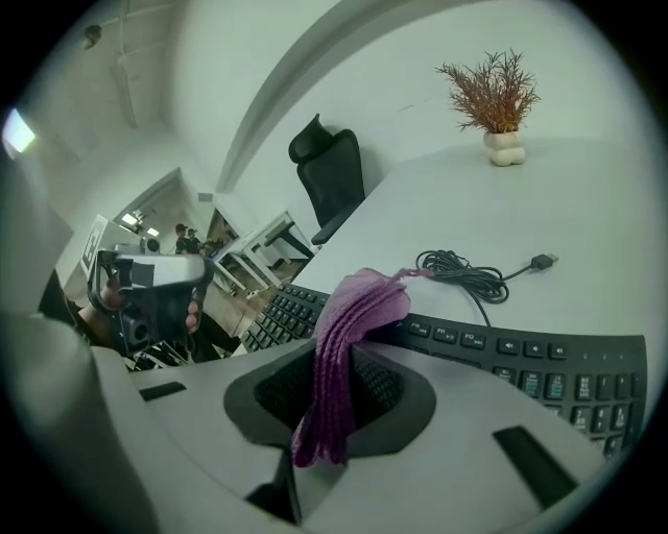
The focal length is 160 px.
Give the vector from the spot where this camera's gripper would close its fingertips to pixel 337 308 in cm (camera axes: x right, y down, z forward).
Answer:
(0.9, -2.4, -0.7)

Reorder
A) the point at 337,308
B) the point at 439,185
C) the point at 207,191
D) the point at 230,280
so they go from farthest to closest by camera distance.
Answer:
the point at 230,280 > the point at 207,191 > the point at 439,185 > the point at 337,308

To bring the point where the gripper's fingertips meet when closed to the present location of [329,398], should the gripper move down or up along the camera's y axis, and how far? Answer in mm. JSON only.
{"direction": "down", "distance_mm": 34}

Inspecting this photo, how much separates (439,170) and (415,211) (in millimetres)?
253

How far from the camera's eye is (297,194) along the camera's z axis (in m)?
1.253

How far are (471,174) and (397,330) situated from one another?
40.9cm

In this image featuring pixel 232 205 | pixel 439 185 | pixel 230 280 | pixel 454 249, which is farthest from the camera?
pixel 230 280

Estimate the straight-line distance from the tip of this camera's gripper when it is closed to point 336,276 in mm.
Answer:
147

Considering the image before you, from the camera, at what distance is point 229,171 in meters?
1.411

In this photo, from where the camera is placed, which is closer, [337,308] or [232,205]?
[337,308]

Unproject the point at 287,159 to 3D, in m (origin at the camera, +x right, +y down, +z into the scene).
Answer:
(-0.343, -0.777, 1.023)

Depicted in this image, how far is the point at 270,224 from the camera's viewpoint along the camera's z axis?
4.666 ft

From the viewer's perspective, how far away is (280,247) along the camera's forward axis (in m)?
2.320

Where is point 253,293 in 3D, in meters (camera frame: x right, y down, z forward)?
(-1.348, 0.503, 2.447)

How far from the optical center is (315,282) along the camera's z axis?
0.271 meters

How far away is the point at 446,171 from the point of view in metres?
0.349

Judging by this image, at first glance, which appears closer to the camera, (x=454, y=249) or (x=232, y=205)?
(x=454, y=249)

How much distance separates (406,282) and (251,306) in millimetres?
2487

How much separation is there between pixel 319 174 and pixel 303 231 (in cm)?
79.9

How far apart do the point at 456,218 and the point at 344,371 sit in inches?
9.99

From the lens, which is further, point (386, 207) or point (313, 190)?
point (313, 190)

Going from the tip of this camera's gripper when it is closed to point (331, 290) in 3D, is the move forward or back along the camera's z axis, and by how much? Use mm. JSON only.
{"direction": "forward", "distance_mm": 126}

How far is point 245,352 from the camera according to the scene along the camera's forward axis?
0.704ft

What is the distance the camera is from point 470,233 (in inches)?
6.63

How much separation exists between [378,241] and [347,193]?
2.118 ft

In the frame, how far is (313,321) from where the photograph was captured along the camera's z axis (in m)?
0.172

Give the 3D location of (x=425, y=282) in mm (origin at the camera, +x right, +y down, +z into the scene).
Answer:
(100, 20, 158)
